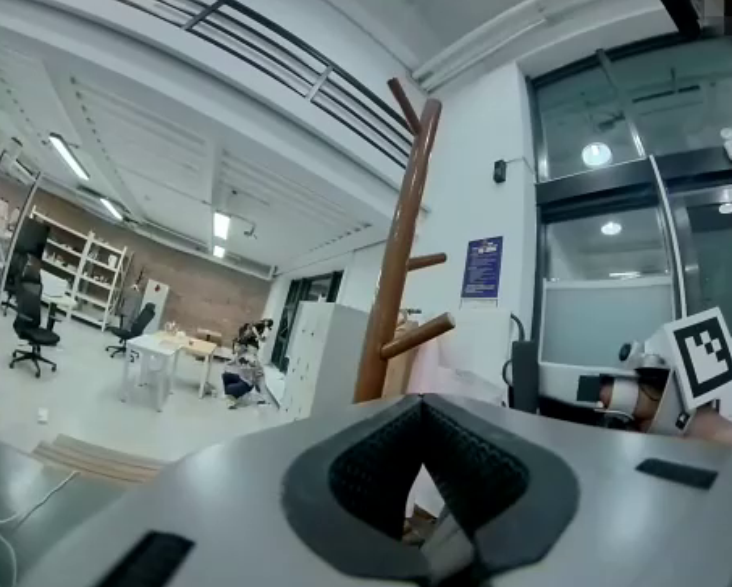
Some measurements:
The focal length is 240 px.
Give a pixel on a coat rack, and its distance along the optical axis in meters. (390,285), 0.29 m
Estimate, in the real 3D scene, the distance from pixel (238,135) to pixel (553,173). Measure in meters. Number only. 2.67
